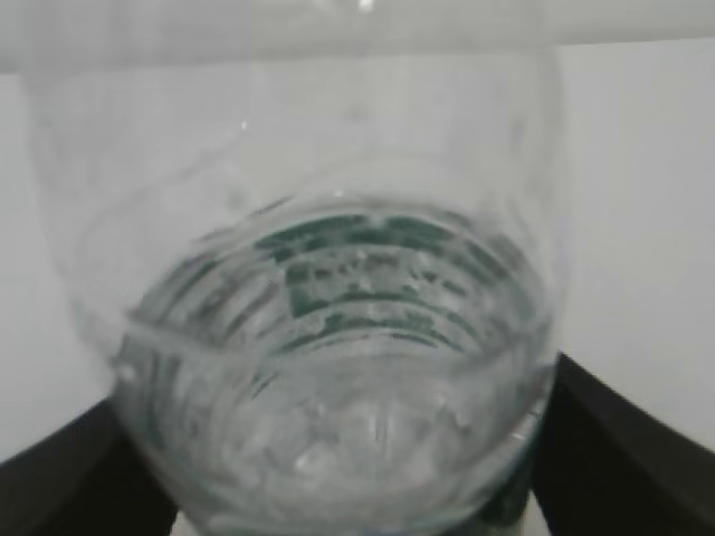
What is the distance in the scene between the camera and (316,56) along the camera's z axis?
37.4cm

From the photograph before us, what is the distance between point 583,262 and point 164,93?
0.282 metres

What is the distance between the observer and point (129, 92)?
0.361m

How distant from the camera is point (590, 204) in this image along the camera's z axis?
23.2cm

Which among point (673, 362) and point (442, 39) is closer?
point (673, 362)

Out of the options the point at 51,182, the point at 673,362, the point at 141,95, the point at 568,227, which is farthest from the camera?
the point at 141,95

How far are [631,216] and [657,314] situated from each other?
5.3 centimetres

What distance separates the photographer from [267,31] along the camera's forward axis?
37.1 centimetres

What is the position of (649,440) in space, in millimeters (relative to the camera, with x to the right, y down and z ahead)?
(41, 27, 78)

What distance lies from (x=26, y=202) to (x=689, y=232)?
292mm

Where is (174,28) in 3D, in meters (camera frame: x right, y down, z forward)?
(-0.125, -0.148, 0.373)

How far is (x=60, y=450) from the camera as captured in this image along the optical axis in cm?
7.6

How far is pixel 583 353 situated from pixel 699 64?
236 millimetres

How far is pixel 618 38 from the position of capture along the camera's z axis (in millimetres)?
363

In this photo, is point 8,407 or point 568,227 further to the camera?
point 568,227

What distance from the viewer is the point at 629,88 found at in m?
0.303

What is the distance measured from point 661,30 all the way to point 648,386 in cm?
28.7

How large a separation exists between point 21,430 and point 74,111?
0.238 m

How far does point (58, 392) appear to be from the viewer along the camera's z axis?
0.180 meters

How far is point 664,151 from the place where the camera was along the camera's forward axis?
0.257m

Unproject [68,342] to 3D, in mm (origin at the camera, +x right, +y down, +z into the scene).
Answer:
(-103, 34, 196)

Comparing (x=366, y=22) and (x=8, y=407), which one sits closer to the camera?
(x=8, y=407)

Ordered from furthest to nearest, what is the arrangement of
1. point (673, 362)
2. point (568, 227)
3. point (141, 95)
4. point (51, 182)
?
point (141, 95), point (51, 182), point (568, 227), point (673, 362)
